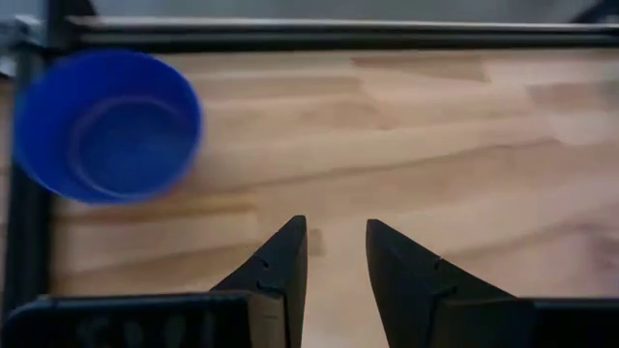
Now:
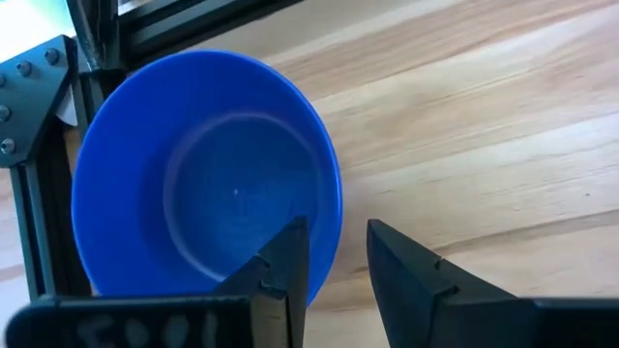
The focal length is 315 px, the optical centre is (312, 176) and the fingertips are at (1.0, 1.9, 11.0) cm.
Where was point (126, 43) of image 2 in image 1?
[74, 37]
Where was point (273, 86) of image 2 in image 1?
[177, 84]
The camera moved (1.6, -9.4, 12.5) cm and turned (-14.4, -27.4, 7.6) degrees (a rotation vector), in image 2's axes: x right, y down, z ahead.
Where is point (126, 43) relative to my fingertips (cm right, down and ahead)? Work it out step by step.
Match in image 1: (74, 37)
Lens distortion: small
Corrected for the turn = (74, 37) rotated by (14.4, 27.4, -7.6) degrees = (225, -4)
Shift in x = 225 - 126 = 99 px
Pixels from centre = 225 - 312 = -87 px
Depth = (focal length · move right - pixels from centre · move ahead) / shift = (315 · 1.6 - (-87) · 12.5) / 99 = (504 - (-1087.5)) / 99 = 1591.5 / 99 = 16.1 cm
Right of the camera ≈ -9.7 cm
Down from the camera ≈ -6.9 cm
Offset = (right, down, depth) - fingertips = (-9.7, -6.9, 16.1) - (1.0, 1.9, 11.0) = (-10.7, -8.8, 5.1) cm
Is that point where the fingertips would close? no
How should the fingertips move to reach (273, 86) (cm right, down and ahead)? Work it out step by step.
Match in image 1: (177, 84)
Lens distortion: small
Corrected for the turn = (177, 84) rotated by (14.4, 27.4, -7.6) degrees = (314, 12)
Shift in y = 12 - 86 = -74 px
Pixels from centre = 12 - 176 = -164 px
Depth = (focal length · move down - pixels from centre · move ahead) / shift = (315 · (-9.4) - (-164) · 12.5) / (-74) = (-2961 - (-2050)) / (-74) = -911 / (-74) = 12.3 cm
Right of the camera = (x - centre x) · depth / focal length = (273 - 312) · 12.3 / 315 = -1.5 cm
Down from the camera = (y - centre y) · depth / focal length = (86 - 176) · 12.3 / 315 = -3.5 cm
Offset = (right, down, depth) - fingertips = (-1.5, -3.5, 12.3) - (1.0, 1.9, 11.0) = (-2.5, -5.4, 1.3) cm
Is that point where the fingertips would close? no
